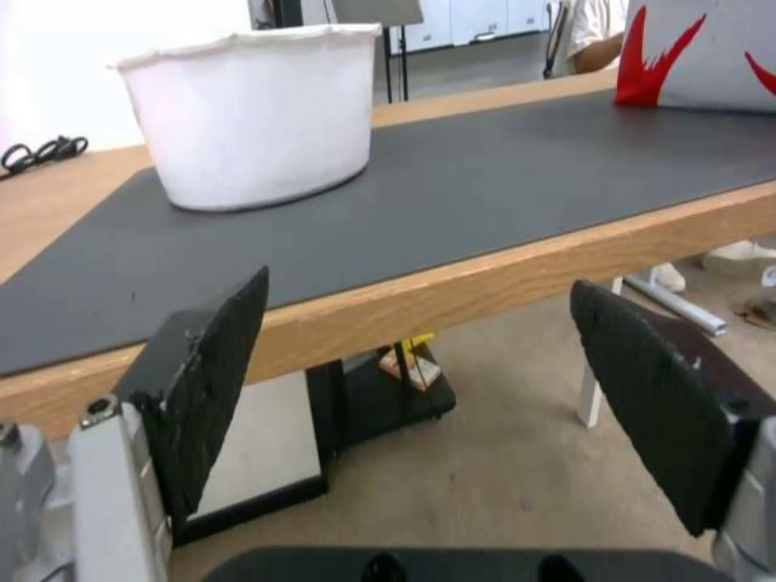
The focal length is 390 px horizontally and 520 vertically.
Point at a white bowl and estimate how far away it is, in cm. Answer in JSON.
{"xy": [255, 118], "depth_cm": 28.5}
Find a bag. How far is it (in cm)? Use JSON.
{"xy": [693, 53], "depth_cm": 41.5}
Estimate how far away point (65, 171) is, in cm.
57.0
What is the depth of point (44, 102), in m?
0.67
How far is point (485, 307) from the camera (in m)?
0.23
